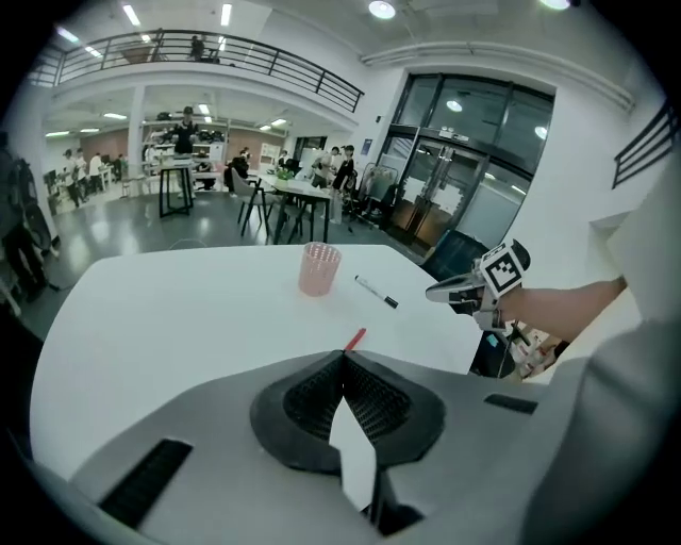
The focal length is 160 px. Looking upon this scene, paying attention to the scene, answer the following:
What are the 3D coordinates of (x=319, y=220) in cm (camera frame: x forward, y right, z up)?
(308.7, -42.2, 99.7)

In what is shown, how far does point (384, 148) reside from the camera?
3.654m

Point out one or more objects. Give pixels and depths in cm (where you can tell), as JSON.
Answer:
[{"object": "pink mesh pen holder", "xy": [319, 268]}, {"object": "black cap", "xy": [392, 302], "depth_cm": 43.2}, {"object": "thin red pen", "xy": [354, 339], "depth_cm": 30.0}]

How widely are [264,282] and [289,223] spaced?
2.478m

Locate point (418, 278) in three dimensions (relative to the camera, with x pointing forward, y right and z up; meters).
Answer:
(0.647, 0.332, -0.031)

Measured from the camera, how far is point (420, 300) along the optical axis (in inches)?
19.98

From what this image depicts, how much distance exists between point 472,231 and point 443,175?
1.345m

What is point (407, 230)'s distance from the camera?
3565 millimetres

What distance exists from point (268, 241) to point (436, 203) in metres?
3.324

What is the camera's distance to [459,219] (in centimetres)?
271.3

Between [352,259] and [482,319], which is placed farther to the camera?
[352,259]

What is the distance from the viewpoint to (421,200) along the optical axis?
3.210m

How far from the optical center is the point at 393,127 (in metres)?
3.268

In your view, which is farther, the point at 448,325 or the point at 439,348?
the point at 448,325

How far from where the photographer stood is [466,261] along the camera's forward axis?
0.892 meters

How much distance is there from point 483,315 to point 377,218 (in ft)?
13.593

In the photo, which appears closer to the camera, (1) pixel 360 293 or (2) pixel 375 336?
(2) pixel 375 336

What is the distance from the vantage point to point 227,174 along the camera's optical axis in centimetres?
307.6
